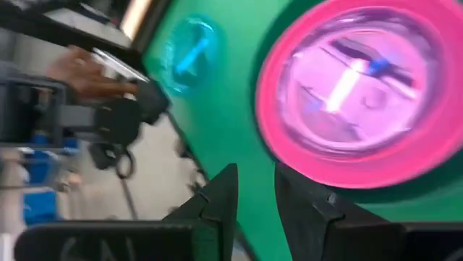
| lateral and vertical fingertip move to the pink disc at pixel (359, 96) | Right by 11 cm; up by 1 cm. |
| the pink disc at pixel (359, 96) approach depth from the gripper tips | 13 cm. |
